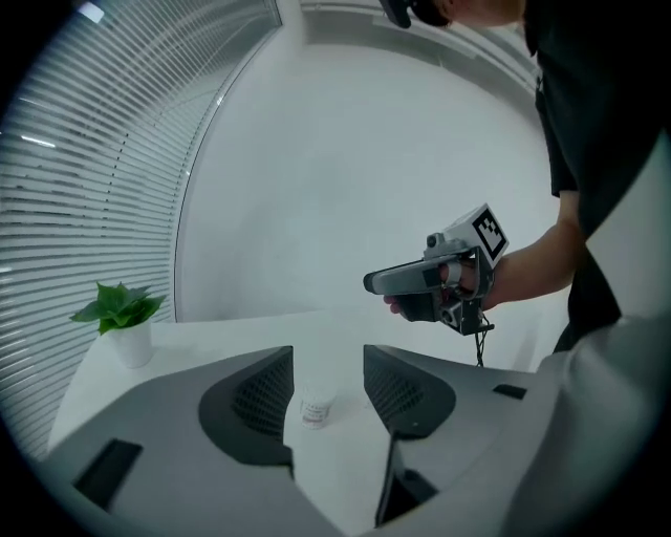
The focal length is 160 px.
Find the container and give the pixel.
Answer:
(316, 405)

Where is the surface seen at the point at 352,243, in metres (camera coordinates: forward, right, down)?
(0.712, 0.081, -0.112)

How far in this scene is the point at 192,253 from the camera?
512 mm

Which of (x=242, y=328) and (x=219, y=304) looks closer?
(x=242, y=328)

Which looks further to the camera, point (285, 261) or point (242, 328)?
point (285, 261)

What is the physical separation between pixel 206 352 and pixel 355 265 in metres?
0.63

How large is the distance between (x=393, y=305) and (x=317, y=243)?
1.803 ft

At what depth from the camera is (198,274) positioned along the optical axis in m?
0.56

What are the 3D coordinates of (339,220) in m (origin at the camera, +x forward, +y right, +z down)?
(0.705, 0.019, -0.219)

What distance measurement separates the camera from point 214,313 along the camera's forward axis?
67.7cm

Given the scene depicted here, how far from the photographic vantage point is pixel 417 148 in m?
0.66

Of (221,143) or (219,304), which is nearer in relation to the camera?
(221,143)

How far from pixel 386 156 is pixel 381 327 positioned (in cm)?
80.5

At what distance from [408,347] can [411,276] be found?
0.46 m

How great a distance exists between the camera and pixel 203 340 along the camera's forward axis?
0.33m

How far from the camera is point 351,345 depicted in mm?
476

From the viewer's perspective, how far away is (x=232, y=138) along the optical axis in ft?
1.75

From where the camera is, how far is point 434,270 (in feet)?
0.51
